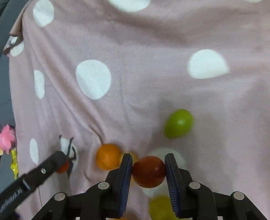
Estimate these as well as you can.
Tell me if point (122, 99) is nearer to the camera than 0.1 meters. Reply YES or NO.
NO
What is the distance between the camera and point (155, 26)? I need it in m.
I'd estimate 0.205 meters.
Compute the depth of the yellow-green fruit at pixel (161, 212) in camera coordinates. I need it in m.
The depth is 0.126 meters.
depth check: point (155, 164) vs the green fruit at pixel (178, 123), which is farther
the green fruit at pixel (178, 123)
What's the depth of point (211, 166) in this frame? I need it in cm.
Its depth is about 15.3 centimeters.
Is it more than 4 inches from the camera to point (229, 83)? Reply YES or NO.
YES
